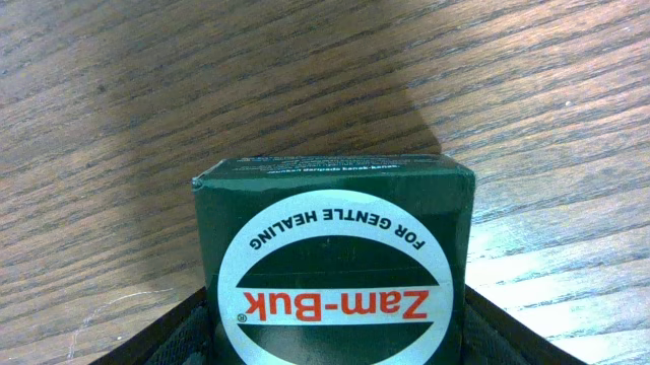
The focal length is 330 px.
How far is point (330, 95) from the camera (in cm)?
9.3
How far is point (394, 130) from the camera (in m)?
0.094
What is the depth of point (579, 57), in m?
0.088
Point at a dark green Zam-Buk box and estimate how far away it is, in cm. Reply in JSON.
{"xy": [335, 232], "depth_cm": 6.8}
